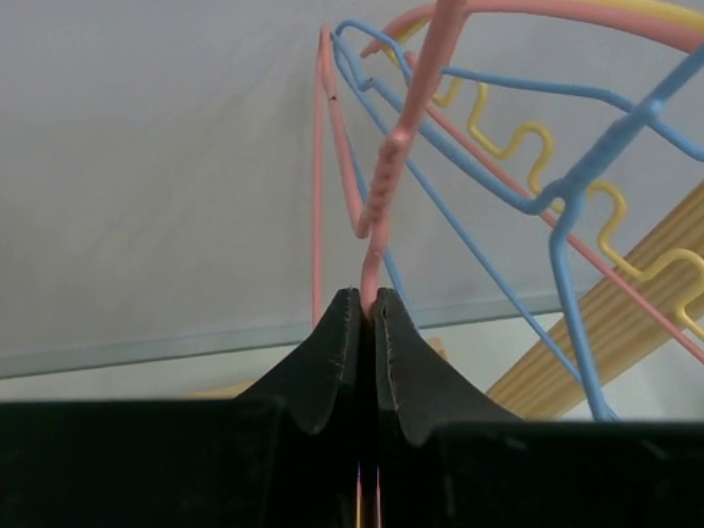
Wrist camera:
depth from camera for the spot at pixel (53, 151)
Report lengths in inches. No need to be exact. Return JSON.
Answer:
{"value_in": 15}
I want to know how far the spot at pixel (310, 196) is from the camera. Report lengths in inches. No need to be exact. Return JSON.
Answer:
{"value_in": 19}
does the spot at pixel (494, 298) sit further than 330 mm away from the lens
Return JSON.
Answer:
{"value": true}
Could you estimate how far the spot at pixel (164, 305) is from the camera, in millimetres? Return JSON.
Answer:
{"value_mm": 571}
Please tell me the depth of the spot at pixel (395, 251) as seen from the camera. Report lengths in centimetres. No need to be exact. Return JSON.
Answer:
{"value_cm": 59}
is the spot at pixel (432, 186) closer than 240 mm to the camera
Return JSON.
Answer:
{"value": false}
